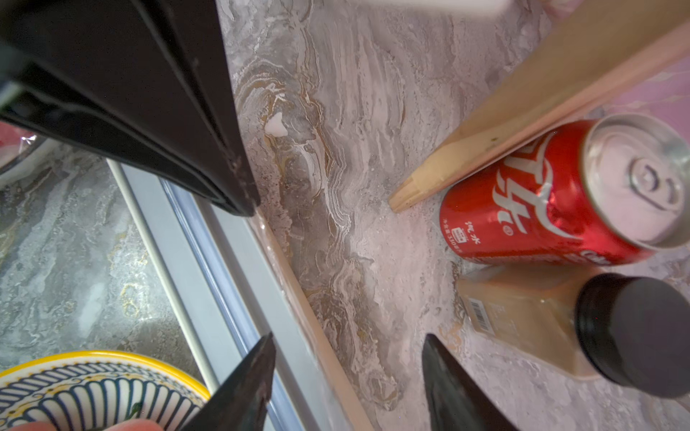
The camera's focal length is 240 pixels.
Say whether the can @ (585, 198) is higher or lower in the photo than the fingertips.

Higher.

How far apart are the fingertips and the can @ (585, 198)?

4.3 in.

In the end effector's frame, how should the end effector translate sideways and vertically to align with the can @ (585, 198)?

Right 3.7 in, up 2.0 in.

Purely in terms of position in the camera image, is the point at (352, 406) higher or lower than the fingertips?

Lower.

